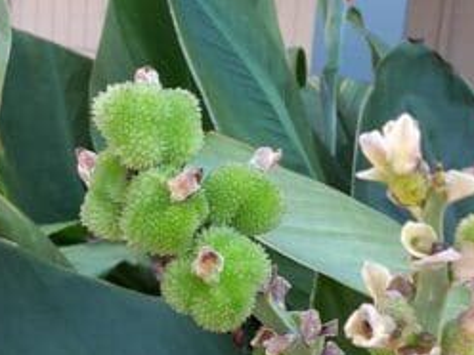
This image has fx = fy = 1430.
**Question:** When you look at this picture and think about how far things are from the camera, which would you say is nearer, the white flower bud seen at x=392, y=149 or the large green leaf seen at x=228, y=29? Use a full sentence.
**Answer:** Comparing the white flower bud seen at x=392, y=149 and the large green leaf seen at x=228, y=29, the smaller distance from the camera belongs to the white flower bud.

